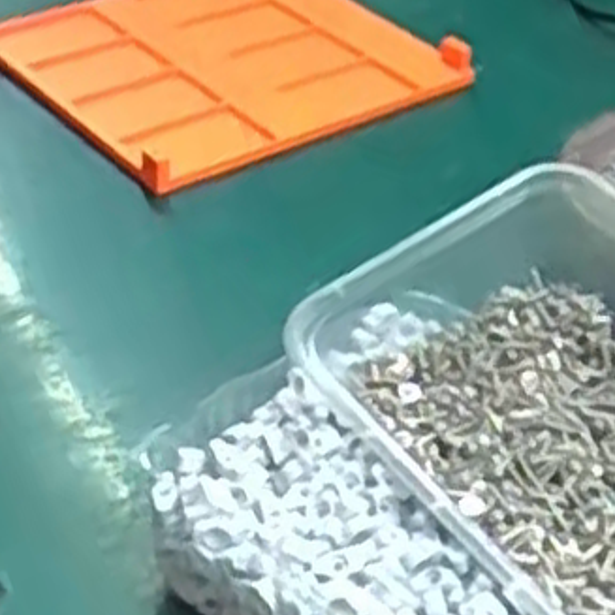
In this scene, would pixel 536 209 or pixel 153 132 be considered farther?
pixel 153 132

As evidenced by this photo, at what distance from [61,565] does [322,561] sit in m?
0.089

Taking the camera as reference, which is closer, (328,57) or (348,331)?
(348,331)

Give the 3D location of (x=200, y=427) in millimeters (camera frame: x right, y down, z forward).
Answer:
(-31, 35, 370)

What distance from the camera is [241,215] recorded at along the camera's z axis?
0.547 metres

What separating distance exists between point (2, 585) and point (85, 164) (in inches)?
9.34

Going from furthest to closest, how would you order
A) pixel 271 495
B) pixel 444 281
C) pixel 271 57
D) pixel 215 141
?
pixel 271 57
pixel 215 141
pixel 444 281
pixel 271 495

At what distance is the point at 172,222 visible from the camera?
538 mm

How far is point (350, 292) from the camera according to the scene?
38.2 cm

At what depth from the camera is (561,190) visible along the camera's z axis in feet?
1.276

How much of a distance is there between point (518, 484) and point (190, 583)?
0.315 feet

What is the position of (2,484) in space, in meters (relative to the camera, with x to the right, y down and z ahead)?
(-0.097, 0.056, 0.401)

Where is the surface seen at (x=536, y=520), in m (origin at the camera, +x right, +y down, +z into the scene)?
(0.062, 0.058, 0.347)

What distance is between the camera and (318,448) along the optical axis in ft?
1.227

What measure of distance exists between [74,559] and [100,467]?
3.7 cm

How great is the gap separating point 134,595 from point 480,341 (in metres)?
0.129

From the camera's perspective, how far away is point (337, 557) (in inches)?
13.52

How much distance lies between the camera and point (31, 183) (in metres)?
0.549

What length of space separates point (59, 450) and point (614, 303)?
0.183 metres

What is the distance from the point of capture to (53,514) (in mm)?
396

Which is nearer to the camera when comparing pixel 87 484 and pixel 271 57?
pixel 87 484

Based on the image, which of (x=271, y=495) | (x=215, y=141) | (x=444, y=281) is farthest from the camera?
(x=215, y=141)

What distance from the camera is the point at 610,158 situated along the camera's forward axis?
54.4cm
